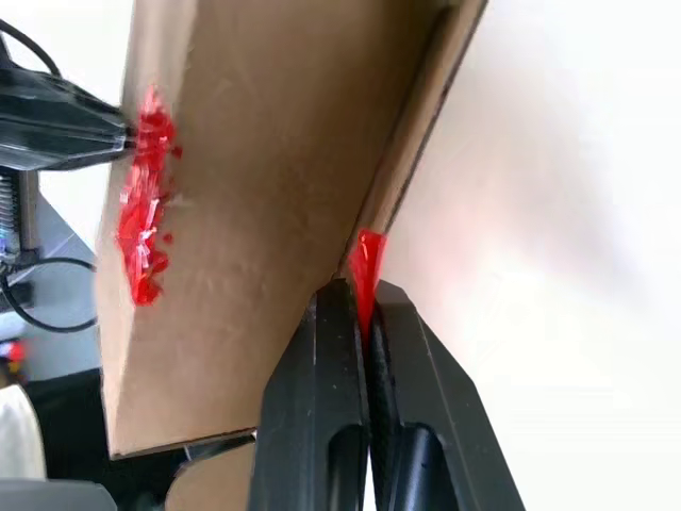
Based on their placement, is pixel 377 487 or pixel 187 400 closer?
pixel 377 487

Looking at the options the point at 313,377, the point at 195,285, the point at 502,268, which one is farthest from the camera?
the point at 502,268

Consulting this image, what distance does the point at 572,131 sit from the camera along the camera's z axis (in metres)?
0.12

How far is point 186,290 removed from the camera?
96mm

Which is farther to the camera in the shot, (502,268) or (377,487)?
(502,268)

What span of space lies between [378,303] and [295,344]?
17 millimetres

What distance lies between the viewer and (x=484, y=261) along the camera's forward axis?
0.465 feet

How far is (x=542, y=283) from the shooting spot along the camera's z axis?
13.1cm

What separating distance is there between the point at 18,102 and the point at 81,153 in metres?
0.02

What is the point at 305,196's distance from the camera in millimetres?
108

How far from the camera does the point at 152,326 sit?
0.310 feet

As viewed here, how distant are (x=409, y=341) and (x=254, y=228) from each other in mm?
52

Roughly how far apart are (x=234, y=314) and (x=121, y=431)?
0.04 meters

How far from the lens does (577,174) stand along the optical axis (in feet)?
0.40

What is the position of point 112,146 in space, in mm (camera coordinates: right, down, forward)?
(-69, -34, 132)

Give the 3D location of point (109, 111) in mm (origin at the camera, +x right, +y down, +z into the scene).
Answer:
(-73, -47, 136)

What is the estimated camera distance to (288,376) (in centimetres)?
6.4

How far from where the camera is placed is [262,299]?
0.345ft

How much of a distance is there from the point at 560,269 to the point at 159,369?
0.386 ft

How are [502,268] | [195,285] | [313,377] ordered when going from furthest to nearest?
[502,268] > [195,285] > [313,377]

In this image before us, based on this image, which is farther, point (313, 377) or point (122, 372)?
point (122, 372)

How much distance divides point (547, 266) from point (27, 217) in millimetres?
211

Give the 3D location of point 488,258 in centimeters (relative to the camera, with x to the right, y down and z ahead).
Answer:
(5.3, 0.2, 14.1)
